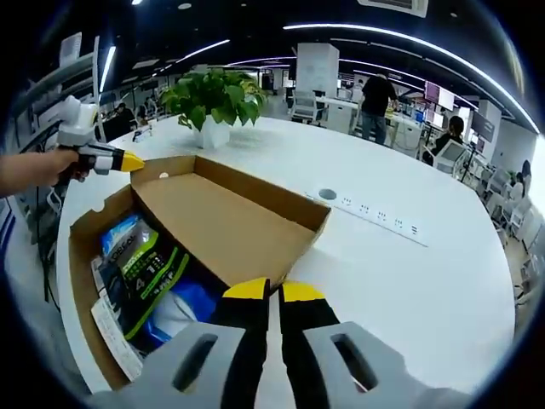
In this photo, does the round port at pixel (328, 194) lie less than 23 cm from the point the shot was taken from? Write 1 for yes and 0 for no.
0

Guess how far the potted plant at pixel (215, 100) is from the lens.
46.6 cm

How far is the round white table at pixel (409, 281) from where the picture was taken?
20.0 cm

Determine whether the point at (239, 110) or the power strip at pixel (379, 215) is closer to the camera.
the power strip at pixel (379, 215)

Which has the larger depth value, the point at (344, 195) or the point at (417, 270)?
the point at (344, 195)

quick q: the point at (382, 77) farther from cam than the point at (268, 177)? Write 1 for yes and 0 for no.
1

